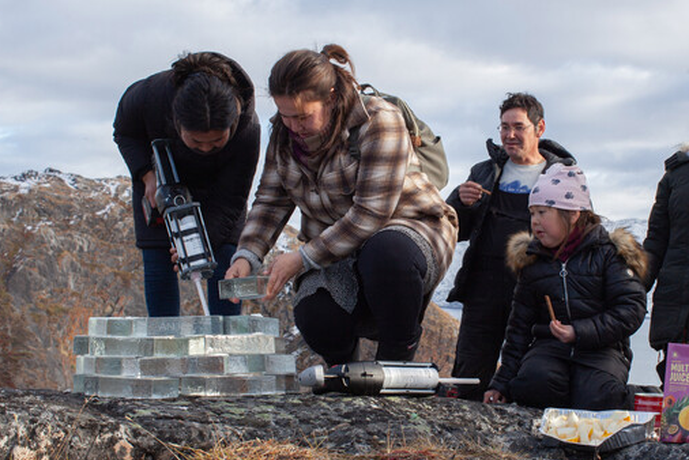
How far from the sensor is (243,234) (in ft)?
14.6

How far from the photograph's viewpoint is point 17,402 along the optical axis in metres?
2.73

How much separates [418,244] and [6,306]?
5.04 meters

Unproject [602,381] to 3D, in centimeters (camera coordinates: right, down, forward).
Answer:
(128, 76, 421)

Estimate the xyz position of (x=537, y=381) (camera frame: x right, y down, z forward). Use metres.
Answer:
(0.97, 0.76, 4.25)

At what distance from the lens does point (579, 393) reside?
4239 mm

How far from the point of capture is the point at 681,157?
560cm

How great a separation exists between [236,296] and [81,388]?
0.81 m

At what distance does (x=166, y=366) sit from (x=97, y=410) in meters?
0.45

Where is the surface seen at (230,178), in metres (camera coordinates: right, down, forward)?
(-0.64, -0.29, 4.80)

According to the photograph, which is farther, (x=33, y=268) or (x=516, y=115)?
(x=33, y=268)

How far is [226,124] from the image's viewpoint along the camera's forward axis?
4262 millimetres

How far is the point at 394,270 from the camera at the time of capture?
392 centimetres

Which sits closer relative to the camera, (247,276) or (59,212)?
(247,276)

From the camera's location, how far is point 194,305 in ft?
26.9

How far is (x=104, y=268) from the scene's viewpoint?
815 centimetres

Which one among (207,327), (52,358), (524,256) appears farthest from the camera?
(52,358)

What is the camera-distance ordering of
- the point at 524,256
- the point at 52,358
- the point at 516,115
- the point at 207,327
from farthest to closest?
1. the point at 52,358
2. the point at 516,115
3. the point at 524,256
4. the point at 207,327

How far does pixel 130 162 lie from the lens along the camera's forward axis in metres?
4.76

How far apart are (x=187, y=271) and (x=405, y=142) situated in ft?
4.41

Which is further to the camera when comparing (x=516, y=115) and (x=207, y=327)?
(x=516, y=115)

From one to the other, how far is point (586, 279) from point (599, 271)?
83 millimetres

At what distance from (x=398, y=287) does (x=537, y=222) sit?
1.01 metres
